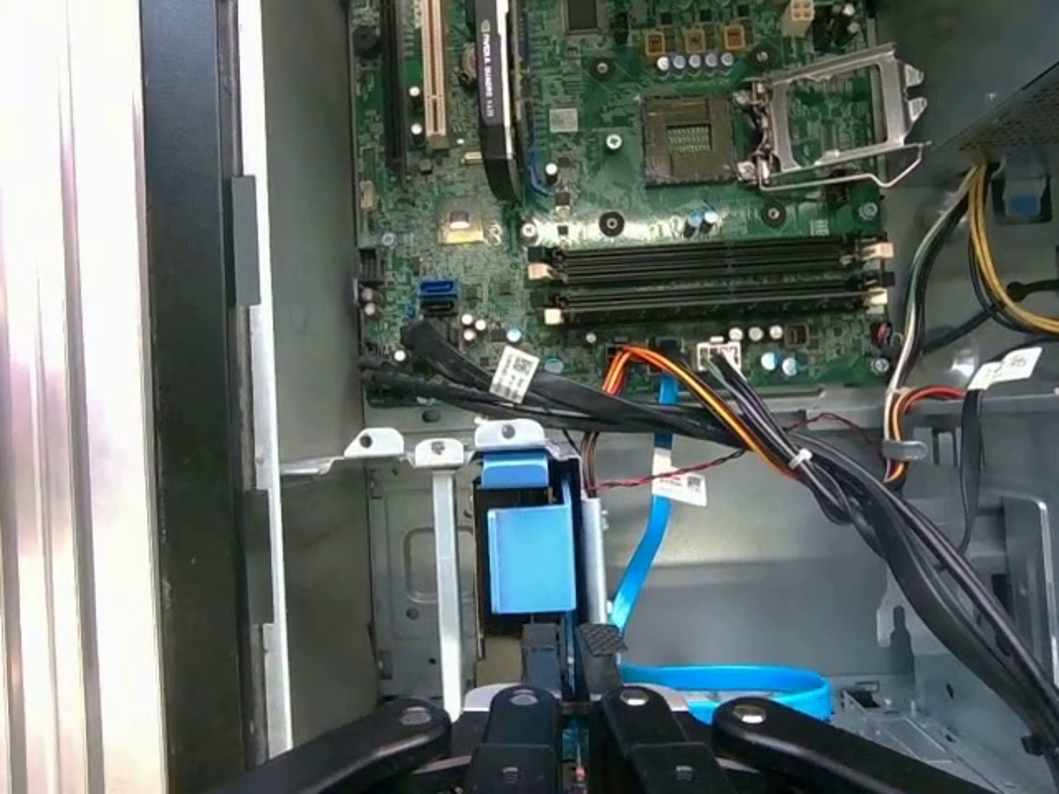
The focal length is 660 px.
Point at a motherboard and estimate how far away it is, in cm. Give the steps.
Position in the image: (571, 199)
Edge pixels: (356, 194), (881, 194)
Size in the image = 881 − 356 = 525 px
Actual size ≈ 24.3 cm
Depth = focal length × actual size ÷ size in the image = 660 × 24.3 ÷ 525 = 30.5 cm
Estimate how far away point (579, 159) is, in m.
0.307
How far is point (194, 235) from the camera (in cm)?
15.2
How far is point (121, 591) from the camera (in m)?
0.330
